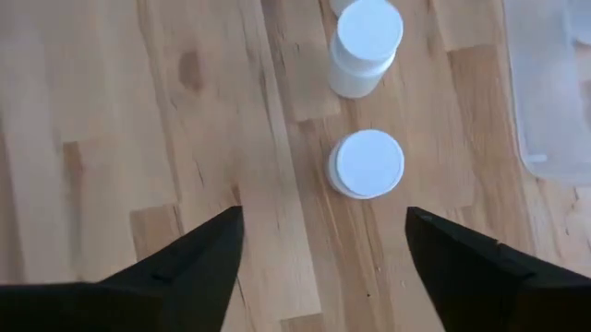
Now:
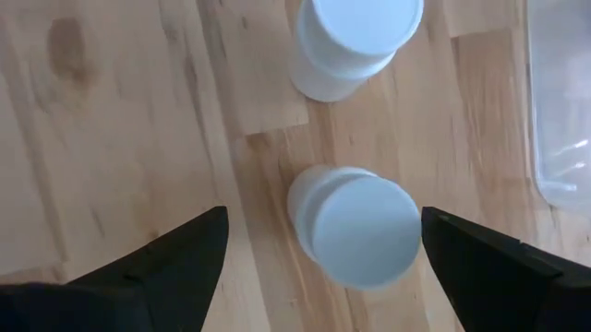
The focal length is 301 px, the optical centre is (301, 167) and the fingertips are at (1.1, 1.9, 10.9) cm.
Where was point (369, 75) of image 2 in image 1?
[377, 75]
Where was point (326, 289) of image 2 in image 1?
[351, 224]
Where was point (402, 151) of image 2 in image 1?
[410, 134]
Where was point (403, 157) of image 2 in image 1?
[410, 138]
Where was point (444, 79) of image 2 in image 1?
[442, 81]
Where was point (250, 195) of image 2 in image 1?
[300, 163]
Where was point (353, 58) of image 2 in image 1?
[362, 62]
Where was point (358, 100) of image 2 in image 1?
[376, 98]
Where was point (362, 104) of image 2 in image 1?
[379, 101]
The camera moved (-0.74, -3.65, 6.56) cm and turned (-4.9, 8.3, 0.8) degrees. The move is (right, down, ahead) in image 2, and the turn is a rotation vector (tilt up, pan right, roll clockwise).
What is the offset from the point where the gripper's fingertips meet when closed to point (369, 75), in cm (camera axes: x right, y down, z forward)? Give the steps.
In image 1: (377, 75)
Lens distortion: small
Corrected for the turn = (377, 75) rotated by (4.9, -8.3, -0.8) degrees = (332, 48)
Parallax in x = 332 - 369 = -37 px
Pixels from centre = 332 - 301 = 31 px
Depth = (focal length * move right - pixels from centre * move ahead) / parallax = (301 * (-0.74) - 31 * 6.56) / (-37) = (-222.74 - 203.36) / (-37) = -426.1 / (-37) = 11.5 cm
Right of the camera = (x - centre x) * depth / focal length = (369 - 301) * 11.5 / 301 = 2.6 cm
Down from the camera = (y - centre y) * depth / focal length = (75 - 167) * 11.5 / 301 = -3.5 cm
From the fingertips = (right, down, depth) - fingertips = (2.6, -3.5, 11.5) - (1.1, 1.9, 10.9) = (1.5, -5.4, 0.6) cm
Between the fingers? no
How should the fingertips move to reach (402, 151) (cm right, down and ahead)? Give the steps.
In image 1: (410, 134)
Lens distortion: small
Corrected for the turn = (410, 134) rotated by (4.9, -8.3, -0.8) degrees = (363, 108)
Parallax in y = 108 - 151 = -43 px
Pixels from centre = 108 - 167 = -59 px
Depth = (focal length * move down - pixels from centre * move ahead) / parallax = (301 * (-3.65) - (-59) * 6.56) / (-43) = (-1098.65 - (-387.04)) / (-43) = -711.61 / (-43) = 16.5 cm
Right of the camera = (x - centre x) * depth / focal length = (402 - 301) * 16.5 / 301 = 5.5 cm
Down from the camera = (y - centre y) * depth / focal length = (151 - 167) * 16.5 / 301 = -0.9 cm
From the fingertips = (right, down, depth) - fingertips = (5.5, -0.9, 16.5) - (1.1, 1.9, 10.9) = (4.4, -2.8, 5.6) cm
Between the fingers? no
